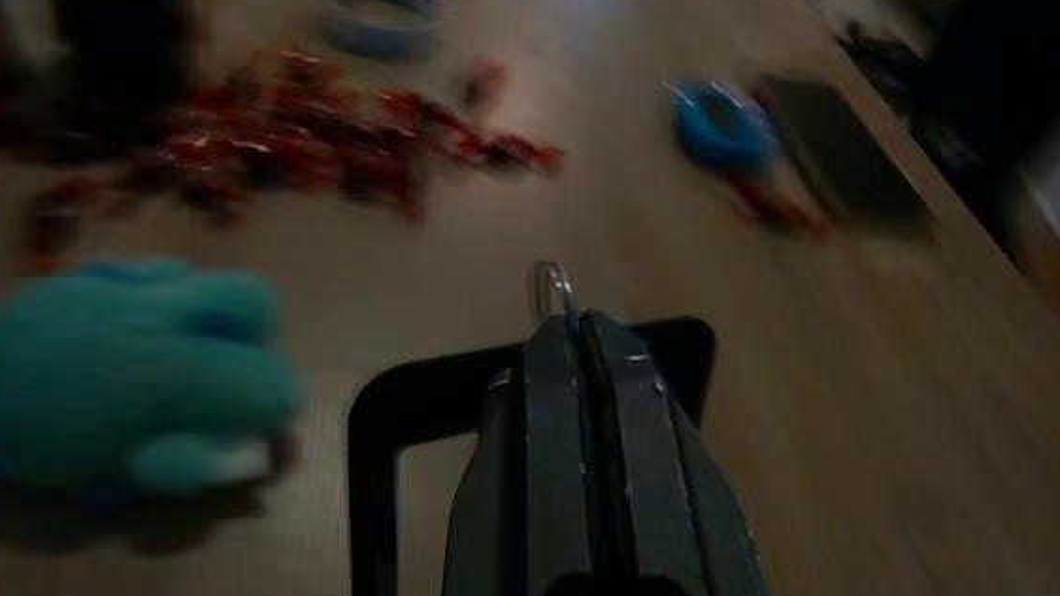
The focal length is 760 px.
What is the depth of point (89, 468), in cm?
22.2
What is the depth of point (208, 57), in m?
0.417
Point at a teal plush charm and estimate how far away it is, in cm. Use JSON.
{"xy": [123, 380], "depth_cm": 22.6}
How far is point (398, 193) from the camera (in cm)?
37.5
